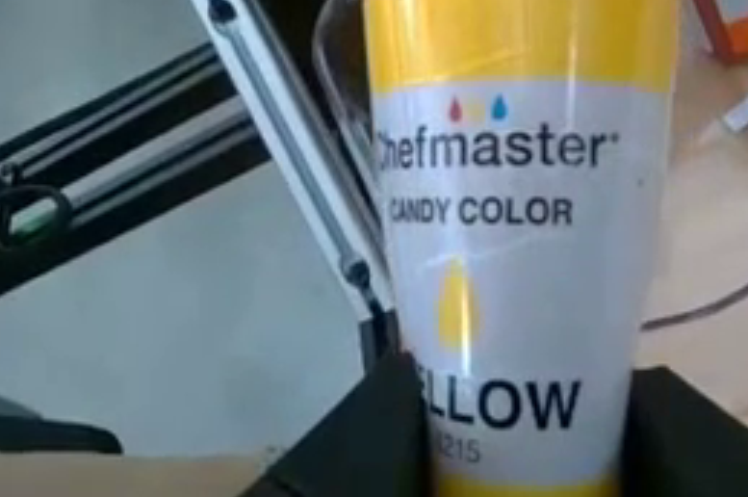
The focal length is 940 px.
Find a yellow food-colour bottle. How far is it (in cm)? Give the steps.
Position in the image: (509, 218)
Edge pixels: (382, 205), (659, 205)
Span in the image = 659 - 382 = 277 px
Physical span ≈ 2.7 cm
Depth = focal length · physical span / span in the image = 940 · 2.7 / 277 = 9.2 cm
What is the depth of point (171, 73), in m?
0.497
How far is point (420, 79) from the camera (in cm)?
8.8
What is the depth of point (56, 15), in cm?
240.2
